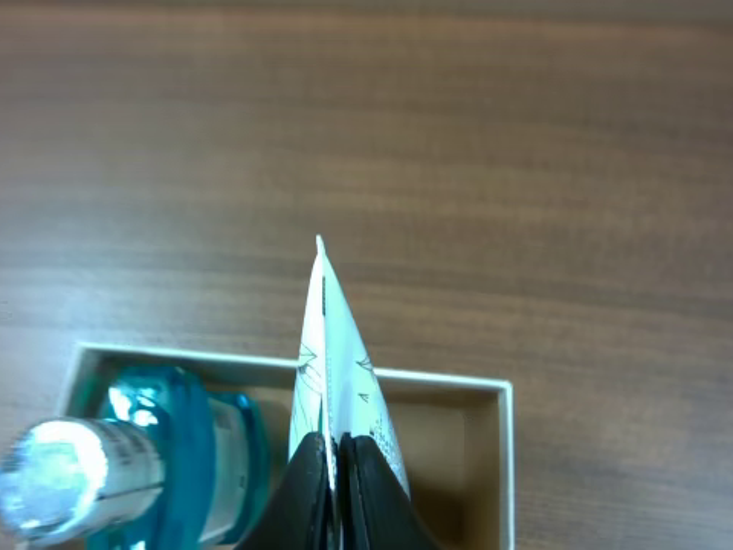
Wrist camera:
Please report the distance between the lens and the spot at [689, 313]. 31.2 centimeters
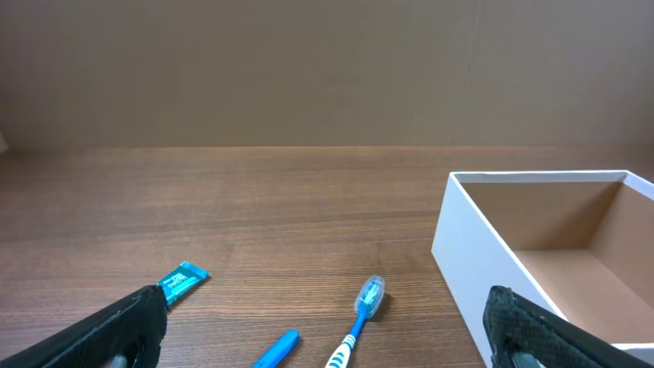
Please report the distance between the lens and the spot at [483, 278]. 25.4 centimeters
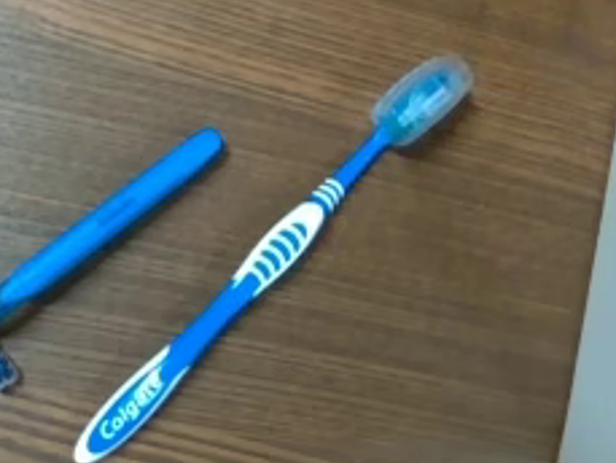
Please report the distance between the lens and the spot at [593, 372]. 31.3 centimeters
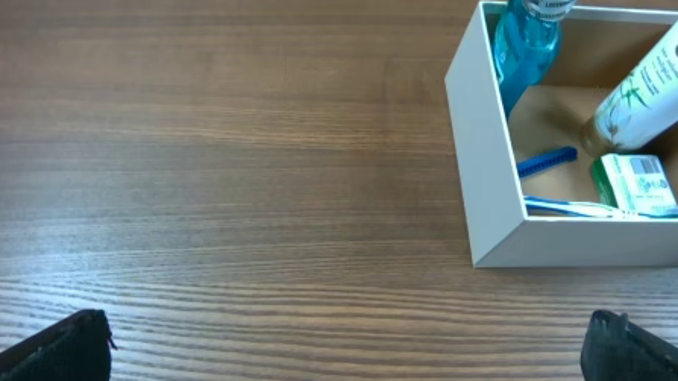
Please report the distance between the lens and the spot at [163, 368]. 34.1 centimeters
